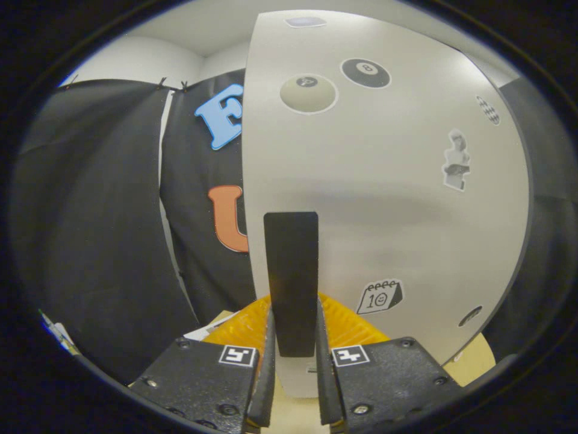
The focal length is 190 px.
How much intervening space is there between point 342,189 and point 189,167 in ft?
2.952

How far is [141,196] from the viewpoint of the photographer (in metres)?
0.718

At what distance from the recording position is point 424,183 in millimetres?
148

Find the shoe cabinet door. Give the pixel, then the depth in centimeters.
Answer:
[382, 198], 15.5 centimeters

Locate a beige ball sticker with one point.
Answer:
(308, 93)

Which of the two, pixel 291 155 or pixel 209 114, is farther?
pixel 209 114

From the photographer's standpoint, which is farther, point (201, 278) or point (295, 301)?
point (201, 278)

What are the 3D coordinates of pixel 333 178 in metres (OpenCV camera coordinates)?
(0.037, -0.037, 0.157)

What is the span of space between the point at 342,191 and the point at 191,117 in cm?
106.1

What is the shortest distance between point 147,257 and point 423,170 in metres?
1.017

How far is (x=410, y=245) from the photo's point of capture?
0.156 m

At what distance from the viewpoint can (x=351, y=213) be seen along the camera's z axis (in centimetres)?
15.8

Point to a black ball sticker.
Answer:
(365,73)

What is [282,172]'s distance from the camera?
16.1cm

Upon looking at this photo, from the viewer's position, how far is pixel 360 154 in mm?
153

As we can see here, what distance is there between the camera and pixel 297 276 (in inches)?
4.80

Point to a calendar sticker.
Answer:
[380, 296]

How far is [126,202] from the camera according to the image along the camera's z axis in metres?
0.632

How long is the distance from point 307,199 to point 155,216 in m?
0.932

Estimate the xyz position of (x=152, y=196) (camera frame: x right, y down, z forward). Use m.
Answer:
(-0.679, -0.116, 0.779)

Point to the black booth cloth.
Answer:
[99, 229]

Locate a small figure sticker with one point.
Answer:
(457, 161)
